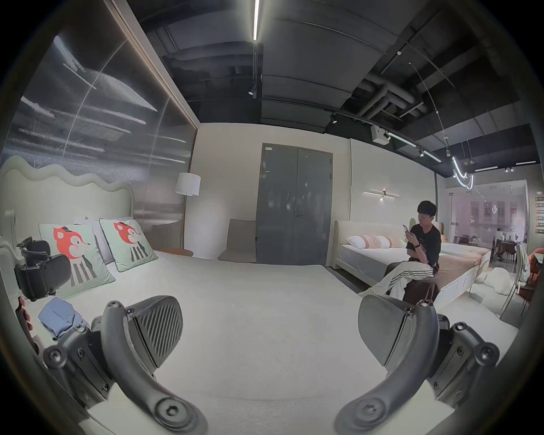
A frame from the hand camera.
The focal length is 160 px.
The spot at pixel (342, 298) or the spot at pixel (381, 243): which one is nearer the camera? The spot at pixel (342, 298)
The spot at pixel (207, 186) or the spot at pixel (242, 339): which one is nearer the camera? The spot at pixel (242, 339)
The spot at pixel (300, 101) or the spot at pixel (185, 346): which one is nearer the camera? The spot at pixel (185, 346)
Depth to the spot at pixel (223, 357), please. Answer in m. Approximately 0.34 meters
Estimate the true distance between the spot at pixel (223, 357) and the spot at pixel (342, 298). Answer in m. Approximately 0.69 meters
